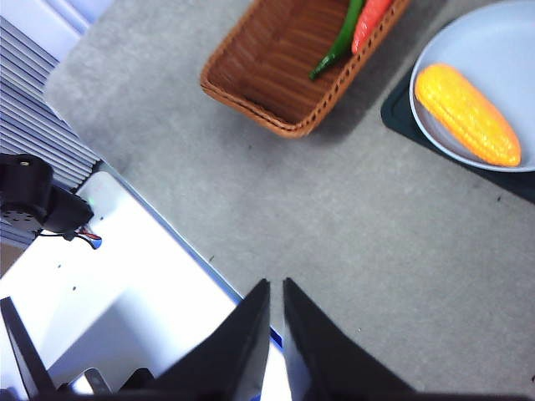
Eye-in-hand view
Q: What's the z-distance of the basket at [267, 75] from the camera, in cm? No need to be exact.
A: 54 cm
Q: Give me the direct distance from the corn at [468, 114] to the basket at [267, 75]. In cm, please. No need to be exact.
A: 28 cm
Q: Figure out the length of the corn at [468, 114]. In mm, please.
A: 135 mm
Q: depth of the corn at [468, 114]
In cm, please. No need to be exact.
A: 37 cm
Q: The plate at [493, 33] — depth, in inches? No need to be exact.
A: 17 in
